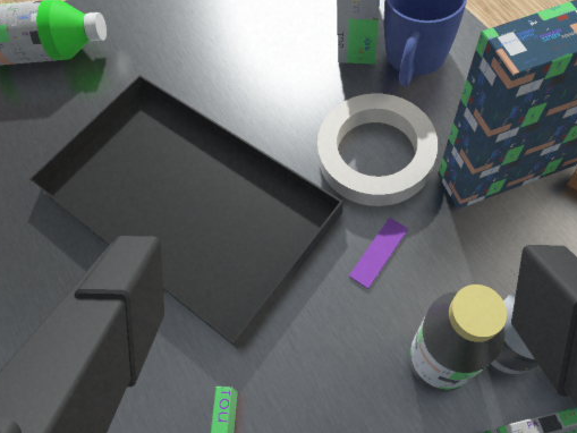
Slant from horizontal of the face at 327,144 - 0 degrees
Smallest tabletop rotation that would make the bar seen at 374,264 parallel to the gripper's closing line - 55 degrees
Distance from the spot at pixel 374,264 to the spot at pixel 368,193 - 63 mm
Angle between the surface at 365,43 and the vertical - 0 degrees
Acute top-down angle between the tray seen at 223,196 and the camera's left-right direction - 37 degrees
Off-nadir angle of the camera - 25 degrees
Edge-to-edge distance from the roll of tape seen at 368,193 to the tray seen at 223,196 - 14 mm
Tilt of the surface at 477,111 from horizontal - 90 degrees
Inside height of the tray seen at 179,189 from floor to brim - 22 mm
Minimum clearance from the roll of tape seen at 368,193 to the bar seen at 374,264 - 13 mm
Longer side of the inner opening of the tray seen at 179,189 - 258 mm
